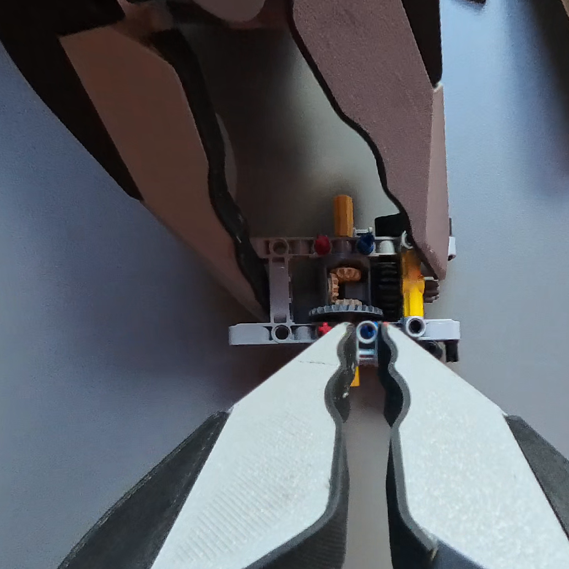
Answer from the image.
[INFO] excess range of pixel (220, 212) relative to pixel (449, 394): 56 millimetres
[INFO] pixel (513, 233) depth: 175 millimetres
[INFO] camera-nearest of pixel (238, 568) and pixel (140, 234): pixel (238, 568)
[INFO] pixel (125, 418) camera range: 193 millimetres
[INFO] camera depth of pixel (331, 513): 67 millimetres
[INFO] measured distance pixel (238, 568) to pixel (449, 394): 58 millimetres
